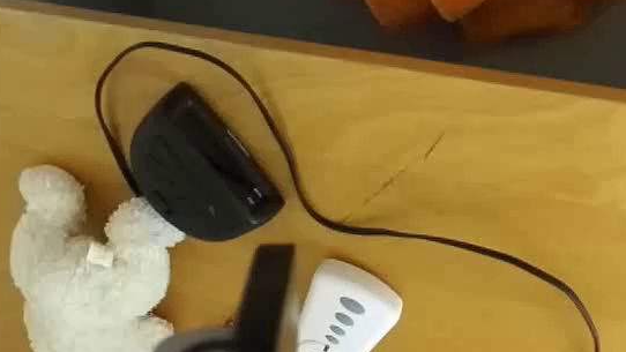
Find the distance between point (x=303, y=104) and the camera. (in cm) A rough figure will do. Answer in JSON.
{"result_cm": 52}
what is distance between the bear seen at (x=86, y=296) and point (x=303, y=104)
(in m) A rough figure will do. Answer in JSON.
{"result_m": 0.18}
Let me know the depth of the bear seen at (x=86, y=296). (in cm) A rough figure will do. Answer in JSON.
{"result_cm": 54}
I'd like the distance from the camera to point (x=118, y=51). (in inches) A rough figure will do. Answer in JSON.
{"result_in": 21}
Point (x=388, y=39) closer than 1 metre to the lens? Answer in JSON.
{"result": true}
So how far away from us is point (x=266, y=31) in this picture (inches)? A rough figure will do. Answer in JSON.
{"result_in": 30}
